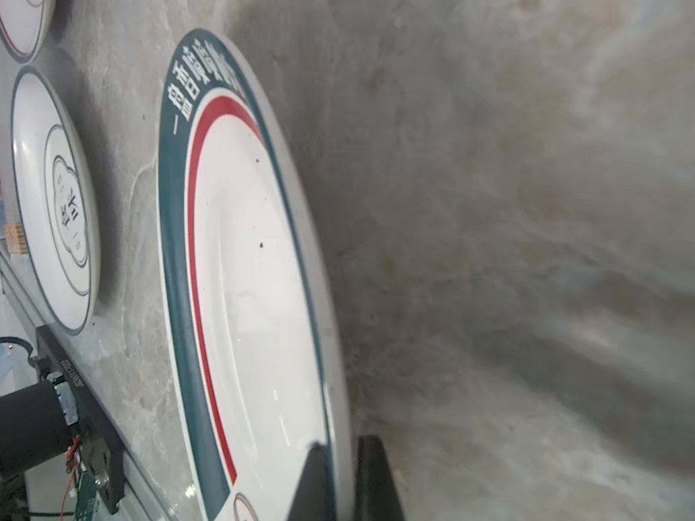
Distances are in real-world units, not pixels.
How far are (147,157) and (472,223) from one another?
7.26 inches

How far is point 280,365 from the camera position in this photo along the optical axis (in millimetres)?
150

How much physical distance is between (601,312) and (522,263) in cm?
1.8

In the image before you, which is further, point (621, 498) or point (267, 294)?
point (267, 294)

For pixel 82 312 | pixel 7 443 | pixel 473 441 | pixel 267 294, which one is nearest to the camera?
pixel 473 441

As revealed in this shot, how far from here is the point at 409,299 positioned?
0.13 m

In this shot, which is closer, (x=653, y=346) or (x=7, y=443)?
(x=653, y=346)

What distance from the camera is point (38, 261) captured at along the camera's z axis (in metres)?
0.38

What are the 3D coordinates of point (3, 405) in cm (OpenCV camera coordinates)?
(-28.8, 11.1, 38.5)

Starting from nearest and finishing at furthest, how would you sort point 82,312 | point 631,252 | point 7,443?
point 631,252
point 82,312
point 7,443

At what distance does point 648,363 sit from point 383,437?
0.08m

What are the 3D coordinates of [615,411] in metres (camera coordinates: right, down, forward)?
(0.057, 0.029, 0.101)

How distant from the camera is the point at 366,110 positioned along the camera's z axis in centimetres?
12.8

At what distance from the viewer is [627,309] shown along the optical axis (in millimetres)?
95

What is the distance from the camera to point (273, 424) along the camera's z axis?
0.16 meters

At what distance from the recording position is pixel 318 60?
0.14 metres

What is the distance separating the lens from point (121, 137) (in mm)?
250

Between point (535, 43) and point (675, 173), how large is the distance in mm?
36

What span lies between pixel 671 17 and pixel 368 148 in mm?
75

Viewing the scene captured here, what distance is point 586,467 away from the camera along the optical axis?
0.11 meters

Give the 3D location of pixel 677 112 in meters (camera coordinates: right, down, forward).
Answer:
(0.060, -0.025, 0.081)

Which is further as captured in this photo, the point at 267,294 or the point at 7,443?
the point at 7,443

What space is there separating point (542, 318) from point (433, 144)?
0.155 feet
